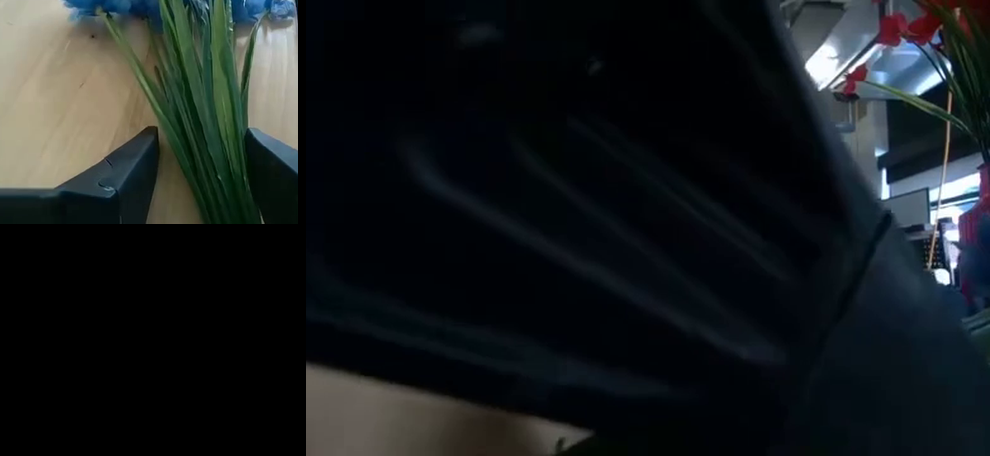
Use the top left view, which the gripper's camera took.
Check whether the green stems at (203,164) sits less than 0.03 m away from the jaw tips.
Yes.
